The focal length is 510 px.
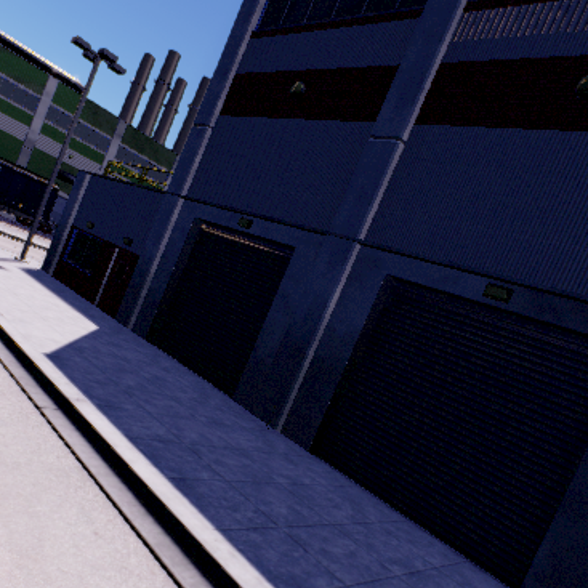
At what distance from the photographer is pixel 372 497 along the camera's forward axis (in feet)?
32.5

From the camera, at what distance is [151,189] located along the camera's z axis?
19355mm

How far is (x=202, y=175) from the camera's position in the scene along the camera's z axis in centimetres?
1769

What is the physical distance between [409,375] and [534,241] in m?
3.55

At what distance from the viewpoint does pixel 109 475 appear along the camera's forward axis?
6.58m

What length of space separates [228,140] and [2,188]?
1679 inches

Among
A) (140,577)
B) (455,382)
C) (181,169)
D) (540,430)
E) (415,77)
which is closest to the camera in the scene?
(140,577)

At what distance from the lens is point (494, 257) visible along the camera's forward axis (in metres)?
10.2

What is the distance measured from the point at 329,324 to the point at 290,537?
6334mm

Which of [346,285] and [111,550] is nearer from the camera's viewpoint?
[111,550]

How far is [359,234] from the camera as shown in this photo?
12.3 metres

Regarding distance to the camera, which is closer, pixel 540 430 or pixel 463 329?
pixel 540 430

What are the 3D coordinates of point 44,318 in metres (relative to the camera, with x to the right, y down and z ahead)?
(-6.73, 0.70, 13.62)

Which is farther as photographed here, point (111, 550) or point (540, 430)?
point (540, 430)

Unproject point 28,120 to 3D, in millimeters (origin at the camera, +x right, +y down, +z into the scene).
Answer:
(-26692, -17007, 52807)

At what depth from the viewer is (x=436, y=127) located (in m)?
12.1

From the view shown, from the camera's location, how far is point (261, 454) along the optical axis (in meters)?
9.69

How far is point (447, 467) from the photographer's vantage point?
977 centimetres

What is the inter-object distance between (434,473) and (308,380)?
365 centimetres

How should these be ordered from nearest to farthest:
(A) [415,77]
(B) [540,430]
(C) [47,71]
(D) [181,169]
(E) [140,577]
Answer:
(E) [140,577] → (B) [540,430] → (A) [415,77] → (D) [181,169] → (C) [47,71]

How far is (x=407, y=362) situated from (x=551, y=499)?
375cm

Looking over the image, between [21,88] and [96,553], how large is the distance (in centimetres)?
5762

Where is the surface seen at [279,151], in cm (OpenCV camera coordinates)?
(-44, -405, 1543)
